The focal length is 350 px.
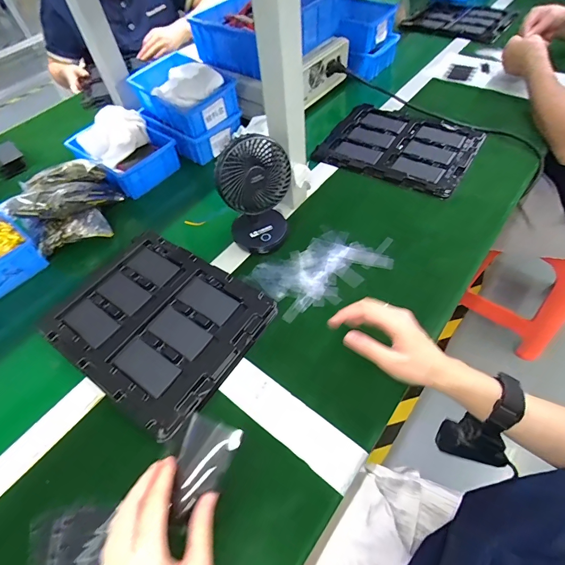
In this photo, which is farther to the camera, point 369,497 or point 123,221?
point 123,221

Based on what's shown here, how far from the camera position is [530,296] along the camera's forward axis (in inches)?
61.04

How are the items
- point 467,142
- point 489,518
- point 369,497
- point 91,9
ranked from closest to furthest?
point 489,518 < point 369,497 < point 91,9 < point 467,142

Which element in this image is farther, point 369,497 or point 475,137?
point 475,137

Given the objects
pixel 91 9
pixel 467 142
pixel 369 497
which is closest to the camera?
pixel 369 497

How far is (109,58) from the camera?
71.9 cm

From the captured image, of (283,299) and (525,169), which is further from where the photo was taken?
(525,169)

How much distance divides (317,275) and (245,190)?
0.561 ft

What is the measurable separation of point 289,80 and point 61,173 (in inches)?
17.52

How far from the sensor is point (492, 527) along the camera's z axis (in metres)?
0.317

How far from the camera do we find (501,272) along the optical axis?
1.586 meters

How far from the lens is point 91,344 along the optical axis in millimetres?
478

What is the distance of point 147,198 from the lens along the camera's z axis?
0.752m

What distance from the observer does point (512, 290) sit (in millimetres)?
1573

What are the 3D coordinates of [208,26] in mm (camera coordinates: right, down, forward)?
(-153, -532, 730)

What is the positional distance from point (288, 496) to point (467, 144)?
2.514ft

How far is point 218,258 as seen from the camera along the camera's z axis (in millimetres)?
598

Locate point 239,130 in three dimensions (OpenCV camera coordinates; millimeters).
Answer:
(-95, -335, 773)

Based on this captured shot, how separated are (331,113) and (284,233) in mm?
638

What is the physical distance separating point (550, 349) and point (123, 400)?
144.0 cm

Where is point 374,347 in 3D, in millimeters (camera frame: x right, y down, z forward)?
(99, 69, 375)

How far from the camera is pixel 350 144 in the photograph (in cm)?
75.7

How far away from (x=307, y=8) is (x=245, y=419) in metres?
0.897
